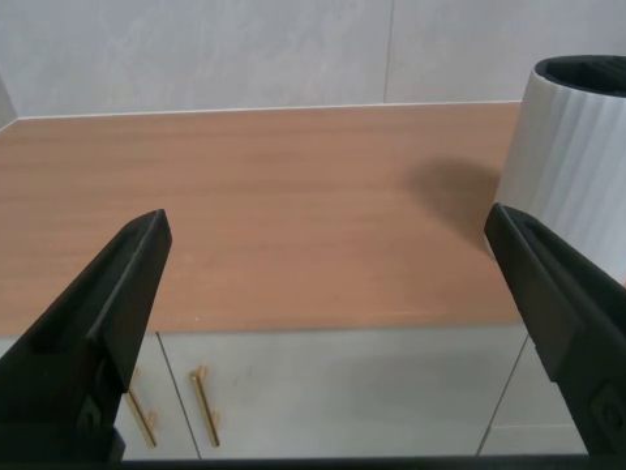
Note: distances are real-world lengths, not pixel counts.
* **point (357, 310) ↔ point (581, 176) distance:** 23.9 centimeters.
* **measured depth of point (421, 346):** 46.5 centimeters.
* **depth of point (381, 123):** 84.8 centimeters.
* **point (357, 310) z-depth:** 43.4 centimeters.
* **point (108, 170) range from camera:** 68.8 centimeters.
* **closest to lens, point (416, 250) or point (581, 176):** Point (581, 176).
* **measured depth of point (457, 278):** 47.1 centimeters.
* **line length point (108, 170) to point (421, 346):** 55.8 centimeters.
